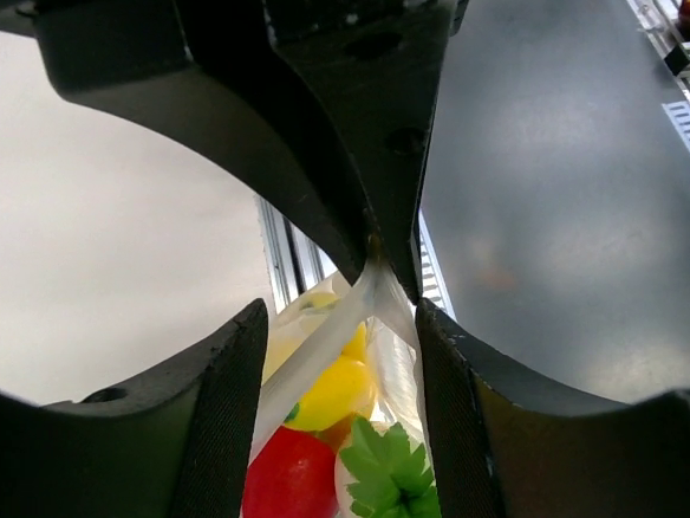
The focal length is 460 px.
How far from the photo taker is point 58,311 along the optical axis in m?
0.395

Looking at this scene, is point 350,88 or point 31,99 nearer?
point 350,88

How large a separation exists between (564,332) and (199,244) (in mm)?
353

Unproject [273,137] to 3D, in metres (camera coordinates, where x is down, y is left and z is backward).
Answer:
(-0.023, 0.014, -0.089)

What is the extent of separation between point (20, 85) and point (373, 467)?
519mm

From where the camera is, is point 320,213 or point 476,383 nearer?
point 476,383

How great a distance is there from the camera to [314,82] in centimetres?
6.7

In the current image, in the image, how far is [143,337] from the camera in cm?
39.4

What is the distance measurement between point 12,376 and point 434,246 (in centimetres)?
38.3

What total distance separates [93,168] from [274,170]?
0.422 m

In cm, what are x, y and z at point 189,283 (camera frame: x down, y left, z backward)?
(2.2, 14.0, -41.6)

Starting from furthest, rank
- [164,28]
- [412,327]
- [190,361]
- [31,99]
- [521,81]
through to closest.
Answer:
[521,81] → [31,99] → [412,327] → [190,361] → [164,28]

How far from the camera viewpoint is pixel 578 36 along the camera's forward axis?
589mm

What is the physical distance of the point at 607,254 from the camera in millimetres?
470

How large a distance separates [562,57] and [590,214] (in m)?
0.222

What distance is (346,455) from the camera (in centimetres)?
21.9

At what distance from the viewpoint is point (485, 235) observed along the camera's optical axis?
1.524 ft

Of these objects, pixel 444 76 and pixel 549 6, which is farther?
pixel 549 6

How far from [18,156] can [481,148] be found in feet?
1.553

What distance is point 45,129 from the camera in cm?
46.0

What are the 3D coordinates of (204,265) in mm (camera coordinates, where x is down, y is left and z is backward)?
(6, 129, -424)

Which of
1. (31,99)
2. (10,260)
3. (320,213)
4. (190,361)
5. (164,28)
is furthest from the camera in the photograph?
(31,99)

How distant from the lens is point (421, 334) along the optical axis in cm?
13.8
